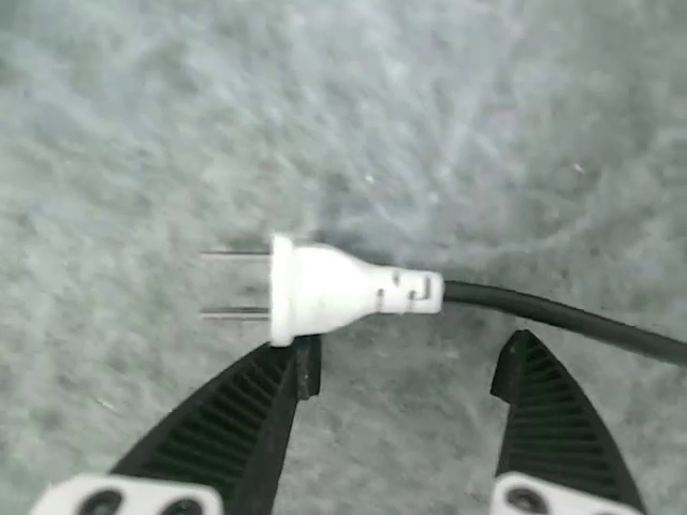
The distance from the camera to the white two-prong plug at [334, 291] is 99 mm.
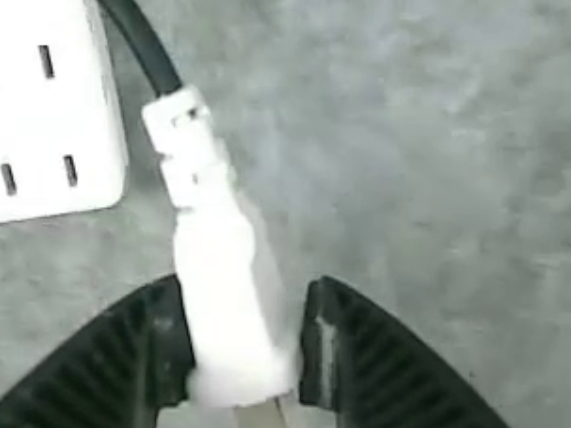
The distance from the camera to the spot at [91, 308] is 207 mm.
